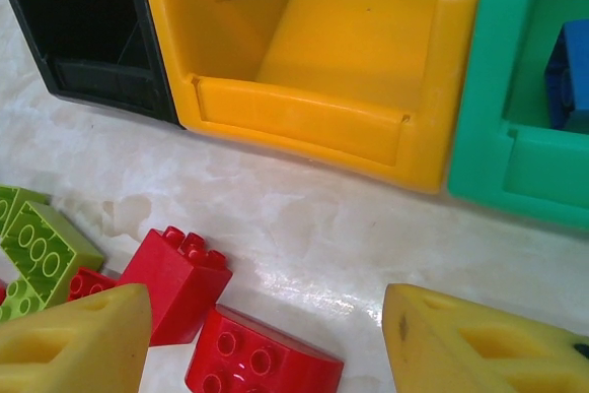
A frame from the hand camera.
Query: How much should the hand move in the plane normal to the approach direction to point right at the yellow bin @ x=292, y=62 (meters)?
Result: Right: 0.015 m, then up: 0.024 m.
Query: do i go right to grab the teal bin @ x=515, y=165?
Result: Yes.
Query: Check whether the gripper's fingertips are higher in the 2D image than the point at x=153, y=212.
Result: No.
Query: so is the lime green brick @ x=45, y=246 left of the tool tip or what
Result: Yes.
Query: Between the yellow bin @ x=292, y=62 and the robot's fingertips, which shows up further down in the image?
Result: The robot's fingertips.
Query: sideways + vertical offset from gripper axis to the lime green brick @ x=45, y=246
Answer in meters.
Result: Left: 0.127 m, then down: 0.075 m.
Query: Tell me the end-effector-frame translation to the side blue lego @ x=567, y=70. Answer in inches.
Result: Right: 3.8 in, then up: 1.6 in, then forward: 2.2 in.
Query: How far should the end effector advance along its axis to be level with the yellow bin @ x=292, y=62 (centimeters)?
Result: About 14.3 cm.
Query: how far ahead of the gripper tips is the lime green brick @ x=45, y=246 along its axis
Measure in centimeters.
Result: About 11.4 cm.
